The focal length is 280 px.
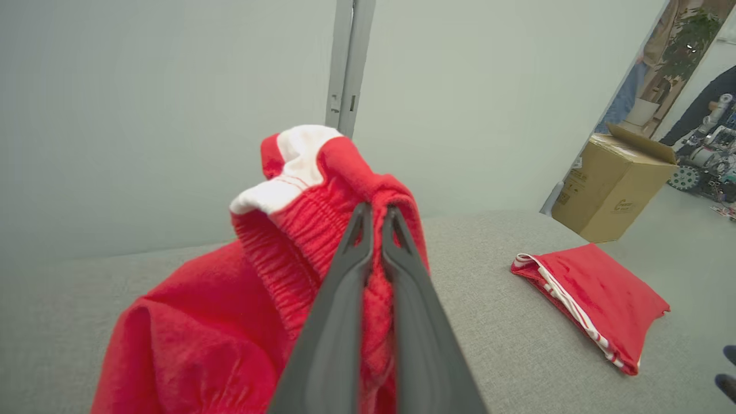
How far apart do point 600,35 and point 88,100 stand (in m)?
1.06

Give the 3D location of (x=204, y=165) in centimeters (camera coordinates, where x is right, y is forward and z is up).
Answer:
(-26.7, 46.2, 5.7)

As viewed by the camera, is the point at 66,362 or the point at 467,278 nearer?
the point at 66,362

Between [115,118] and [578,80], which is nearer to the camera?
[115,118]

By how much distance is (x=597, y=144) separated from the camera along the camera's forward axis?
0.98 meters

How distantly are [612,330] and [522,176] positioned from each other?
0.69m

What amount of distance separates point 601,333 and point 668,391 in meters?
0.09

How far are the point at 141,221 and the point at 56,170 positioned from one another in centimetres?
13.4

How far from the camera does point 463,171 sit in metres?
0.78

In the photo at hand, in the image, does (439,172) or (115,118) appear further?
(439,172)

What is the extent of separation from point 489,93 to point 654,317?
51.8 cm

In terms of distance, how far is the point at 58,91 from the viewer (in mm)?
324

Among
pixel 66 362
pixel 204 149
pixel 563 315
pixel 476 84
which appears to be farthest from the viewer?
pixel 476 84

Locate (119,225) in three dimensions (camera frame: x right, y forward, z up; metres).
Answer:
(-0.407, 0.451, -0.042)

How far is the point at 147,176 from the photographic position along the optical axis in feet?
1.42

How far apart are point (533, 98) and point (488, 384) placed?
721mm

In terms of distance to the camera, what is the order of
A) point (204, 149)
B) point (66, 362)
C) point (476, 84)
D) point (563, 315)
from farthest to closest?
point (476, 84) → point (204, 149) → point (563, 315) → point (66, 362)

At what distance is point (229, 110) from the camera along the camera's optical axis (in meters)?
0.43

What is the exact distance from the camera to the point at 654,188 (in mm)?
1006

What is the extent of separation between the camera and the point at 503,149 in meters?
0.79

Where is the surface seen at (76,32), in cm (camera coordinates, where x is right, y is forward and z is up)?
(-33.3, 30.0, 19.3)

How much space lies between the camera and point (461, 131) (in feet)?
2.27

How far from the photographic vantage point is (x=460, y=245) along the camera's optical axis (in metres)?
0.40
